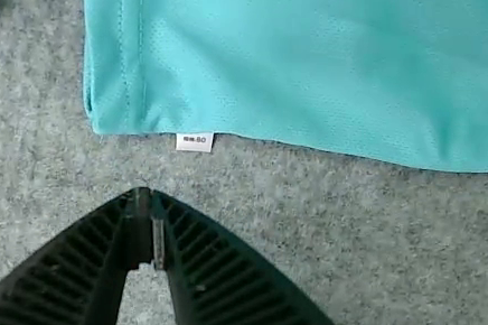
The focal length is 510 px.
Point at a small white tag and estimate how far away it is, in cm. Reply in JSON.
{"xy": [196, 142], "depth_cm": 20.0}
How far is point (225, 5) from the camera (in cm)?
18.1
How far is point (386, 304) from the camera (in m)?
0.226
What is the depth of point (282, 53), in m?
0.187
